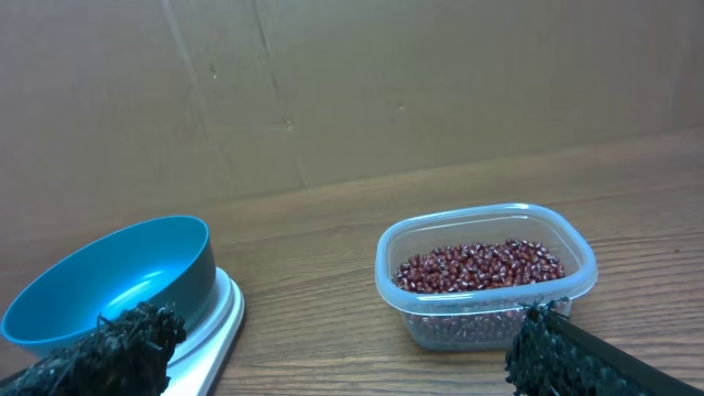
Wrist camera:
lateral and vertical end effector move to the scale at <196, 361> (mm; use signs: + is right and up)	[-133, -186]
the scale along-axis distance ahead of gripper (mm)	146
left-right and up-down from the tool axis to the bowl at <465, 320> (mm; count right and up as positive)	[+82, -113]
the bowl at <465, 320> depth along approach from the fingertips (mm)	121
